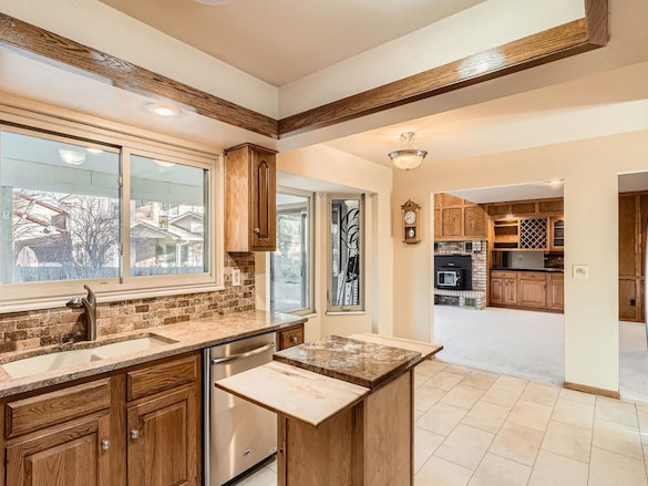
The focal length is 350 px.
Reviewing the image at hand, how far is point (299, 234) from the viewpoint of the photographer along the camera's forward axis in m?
4.06

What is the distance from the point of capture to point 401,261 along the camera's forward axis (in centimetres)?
464

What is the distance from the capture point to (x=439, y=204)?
836 centimetres

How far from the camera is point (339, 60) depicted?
6.77ft

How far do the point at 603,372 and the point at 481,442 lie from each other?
1680 millimetres

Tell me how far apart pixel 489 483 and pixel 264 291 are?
6.69 feet

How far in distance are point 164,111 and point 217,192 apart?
822 millimetres

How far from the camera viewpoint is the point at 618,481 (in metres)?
2.13

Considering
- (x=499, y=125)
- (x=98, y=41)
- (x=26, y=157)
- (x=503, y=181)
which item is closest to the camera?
(x=98, y=41)

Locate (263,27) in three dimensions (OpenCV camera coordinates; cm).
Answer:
(-30, -107, 176)

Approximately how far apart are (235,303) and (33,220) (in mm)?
1384

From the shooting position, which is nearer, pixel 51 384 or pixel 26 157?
pixel 51 384

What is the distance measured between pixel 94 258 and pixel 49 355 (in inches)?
23.1

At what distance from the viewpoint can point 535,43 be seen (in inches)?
58.2

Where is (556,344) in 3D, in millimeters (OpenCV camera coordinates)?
(3371, 1483, 5114)

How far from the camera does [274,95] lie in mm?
2389

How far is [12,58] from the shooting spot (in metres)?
1.39

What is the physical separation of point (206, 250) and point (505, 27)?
88.8 inches

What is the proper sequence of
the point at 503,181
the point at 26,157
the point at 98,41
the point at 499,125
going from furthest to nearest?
the point at 503,181 > the point at 499,125 > the point at 26,157 > the point at 98,41

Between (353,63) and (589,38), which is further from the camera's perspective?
(353,63)

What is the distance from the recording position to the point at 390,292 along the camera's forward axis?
4529mm

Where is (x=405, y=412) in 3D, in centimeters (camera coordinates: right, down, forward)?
(37, 76, 157)

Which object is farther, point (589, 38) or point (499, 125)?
point (499, 125)
